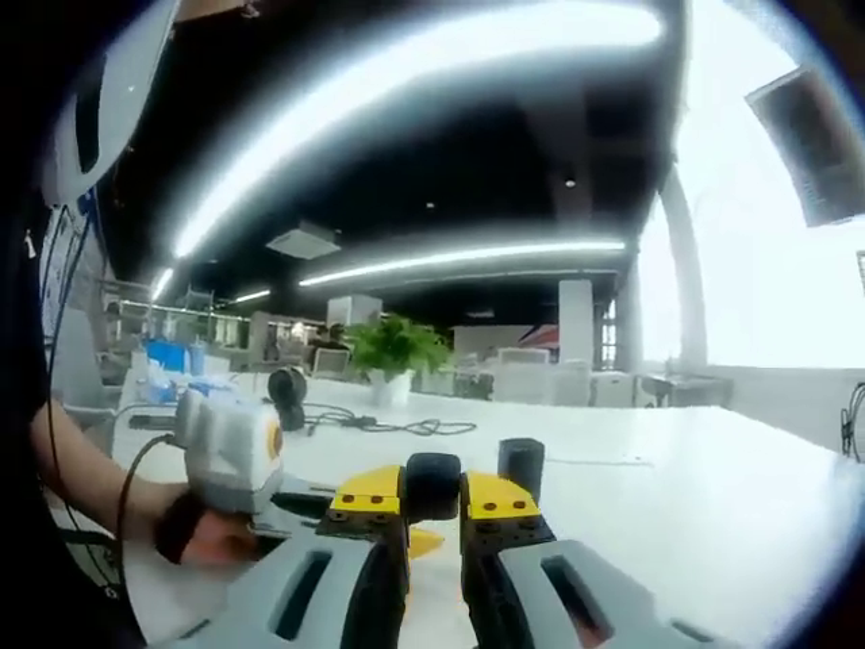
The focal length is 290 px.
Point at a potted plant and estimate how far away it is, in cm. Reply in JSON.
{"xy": [395, 348], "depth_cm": 88.2}
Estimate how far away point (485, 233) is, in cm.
347.0
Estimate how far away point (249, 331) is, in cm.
424.2
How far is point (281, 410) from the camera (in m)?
0.532
